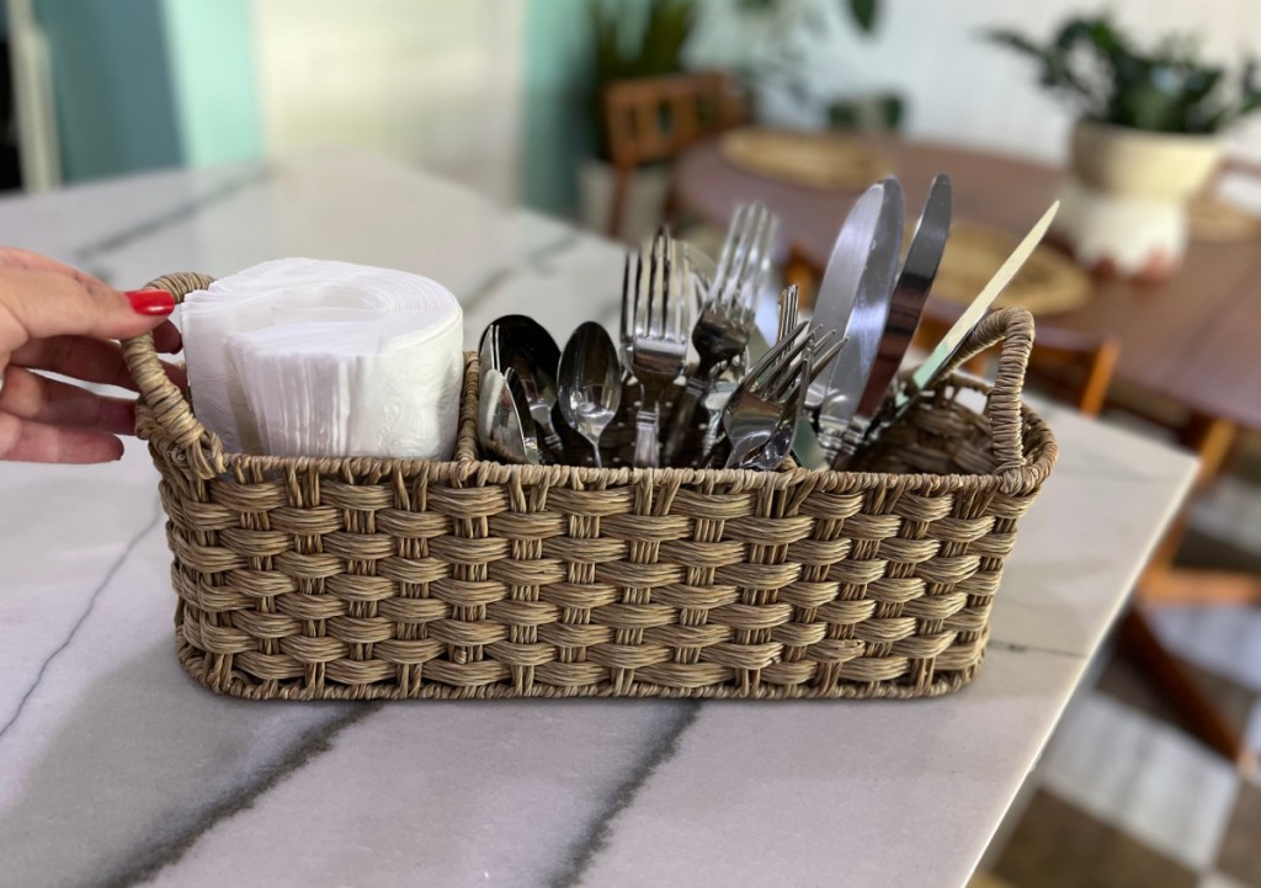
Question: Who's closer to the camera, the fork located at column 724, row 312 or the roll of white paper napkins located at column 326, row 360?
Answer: the roll of white paper napkins

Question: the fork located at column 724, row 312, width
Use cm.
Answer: 2.4 cm

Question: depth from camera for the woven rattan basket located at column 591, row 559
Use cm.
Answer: 56.4 cm

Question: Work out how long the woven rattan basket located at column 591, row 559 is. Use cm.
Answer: 33.9 cm

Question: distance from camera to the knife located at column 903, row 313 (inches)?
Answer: 24.5 in

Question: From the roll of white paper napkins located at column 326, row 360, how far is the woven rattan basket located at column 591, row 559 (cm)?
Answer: 13.0 cm

